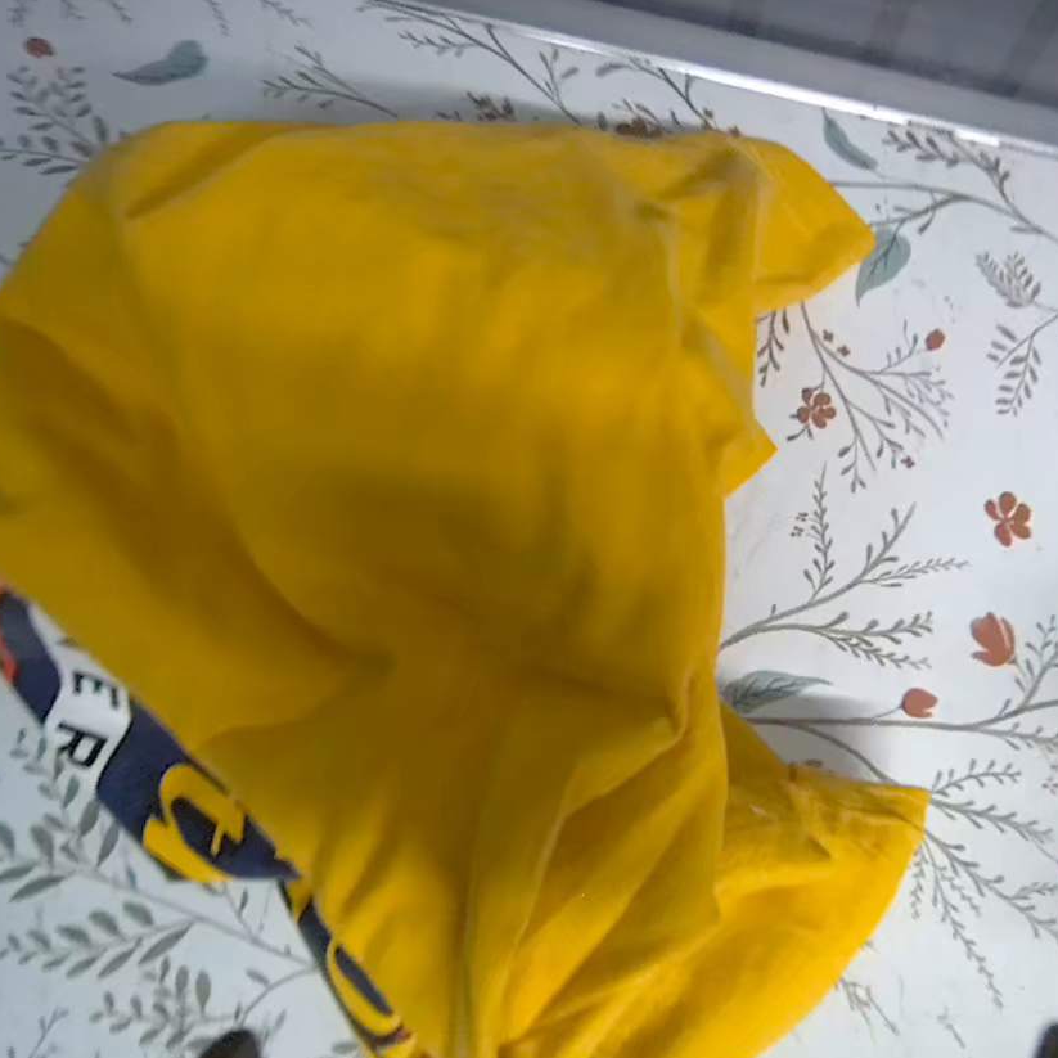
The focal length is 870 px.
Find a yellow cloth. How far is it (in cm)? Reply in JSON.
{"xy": [349, 446], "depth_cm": 16.8}
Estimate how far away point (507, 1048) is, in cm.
16.7
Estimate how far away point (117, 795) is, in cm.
20.3
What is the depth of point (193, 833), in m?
0.197
